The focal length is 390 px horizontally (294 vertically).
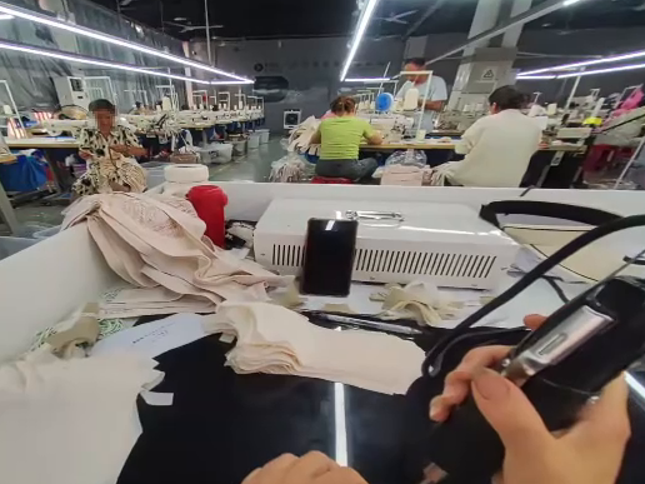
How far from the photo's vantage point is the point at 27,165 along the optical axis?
2.289 meters

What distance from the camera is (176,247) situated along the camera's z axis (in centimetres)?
56.1

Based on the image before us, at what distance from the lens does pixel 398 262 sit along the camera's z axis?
0.659 metres

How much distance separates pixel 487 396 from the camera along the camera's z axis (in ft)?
0.634

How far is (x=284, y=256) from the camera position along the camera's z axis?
63.5 cm

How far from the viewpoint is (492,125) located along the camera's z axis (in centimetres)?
278.1

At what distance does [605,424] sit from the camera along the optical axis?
20.6 cm

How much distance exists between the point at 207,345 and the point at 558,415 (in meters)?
0.337

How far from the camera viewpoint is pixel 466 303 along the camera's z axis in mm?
571

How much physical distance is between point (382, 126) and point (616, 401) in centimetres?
334.7

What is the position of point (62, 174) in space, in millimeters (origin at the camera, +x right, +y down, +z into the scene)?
(-2539, -905, 3514)

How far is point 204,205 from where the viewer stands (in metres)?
0.685

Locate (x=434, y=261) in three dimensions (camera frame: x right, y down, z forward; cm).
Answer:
(17.1, 4.5, 66.3)

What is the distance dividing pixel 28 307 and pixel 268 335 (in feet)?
0.979

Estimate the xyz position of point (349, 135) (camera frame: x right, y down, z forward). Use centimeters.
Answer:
(15.7, -99.1, 301.5)
